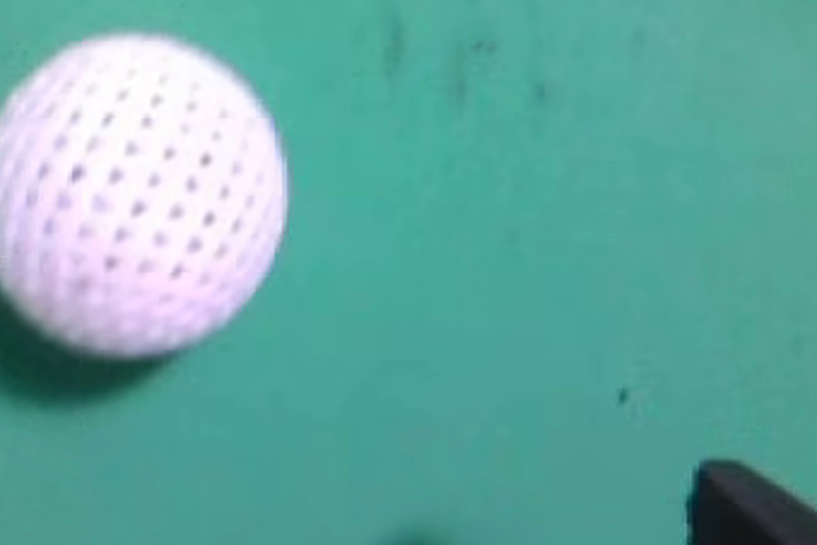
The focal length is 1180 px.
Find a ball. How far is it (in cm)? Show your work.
Pixel: (131, 179)
Endpoints: (16, 311), (245, 82)
Span in pixels = sqrt((245 - 16)^2 + (311 - 82)^2) = 324 px
Real span ≈ 4.1 cm
Distance = focal length * real span / span in pixels = 1180 * 4.1 / 324 = 14.9 cm
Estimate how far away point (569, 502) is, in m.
0.18
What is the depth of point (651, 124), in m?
0.17
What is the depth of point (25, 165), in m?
0.14
